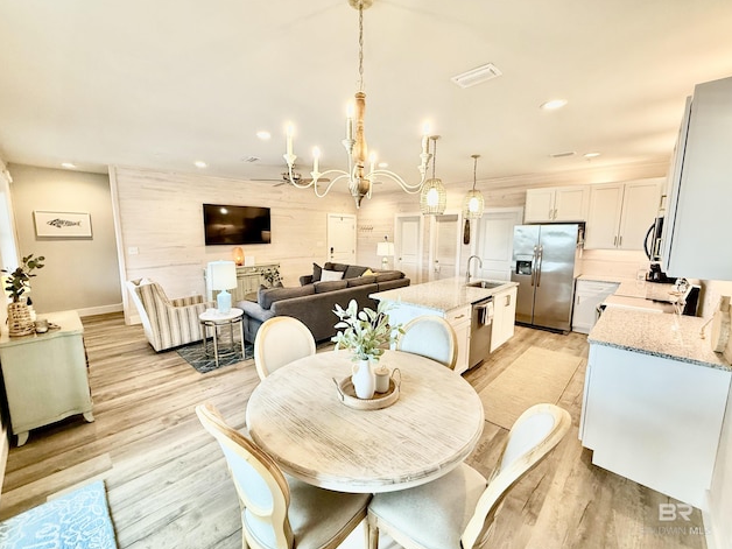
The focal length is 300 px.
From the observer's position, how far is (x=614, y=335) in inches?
79.5

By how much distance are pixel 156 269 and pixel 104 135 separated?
260 cm

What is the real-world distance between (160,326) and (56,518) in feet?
7.88

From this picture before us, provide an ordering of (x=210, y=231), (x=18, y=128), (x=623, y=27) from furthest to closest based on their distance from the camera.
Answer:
1. (x=210, y=231)
2. (x=18, y=128)
3. (x=623, y=27)

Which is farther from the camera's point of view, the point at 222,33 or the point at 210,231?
the point at 210,231

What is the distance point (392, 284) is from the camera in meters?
5.04

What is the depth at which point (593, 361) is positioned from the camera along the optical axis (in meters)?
1.98

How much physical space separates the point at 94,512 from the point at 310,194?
6.48m

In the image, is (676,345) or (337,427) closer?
(337,427)

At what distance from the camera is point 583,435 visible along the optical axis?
2.07 metres

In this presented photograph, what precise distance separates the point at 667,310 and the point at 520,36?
279cm

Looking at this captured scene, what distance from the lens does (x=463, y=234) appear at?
635cm

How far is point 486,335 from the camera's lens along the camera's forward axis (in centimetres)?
353

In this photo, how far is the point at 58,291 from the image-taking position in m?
5.05

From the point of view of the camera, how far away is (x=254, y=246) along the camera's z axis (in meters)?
6.46

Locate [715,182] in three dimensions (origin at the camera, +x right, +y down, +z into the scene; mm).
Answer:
(1559, -411, 1342)

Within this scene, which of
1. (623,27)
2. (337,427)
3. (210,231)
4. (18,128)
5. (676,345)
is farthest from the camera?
(210,231)

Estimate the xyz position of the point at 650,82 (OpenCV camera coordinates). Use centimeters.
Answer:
(198, -133, 208)

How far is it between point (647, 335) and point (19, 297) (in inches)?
182

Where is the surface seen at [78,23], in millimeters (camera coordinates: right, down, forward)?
(-1464, -1275, 1502)

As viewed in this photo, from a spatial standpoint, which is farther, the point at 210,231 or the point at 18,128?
the point at 210,231

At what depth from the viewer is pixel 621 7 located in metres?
1.39

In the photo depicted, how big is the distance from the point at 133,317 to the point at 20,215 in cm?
227
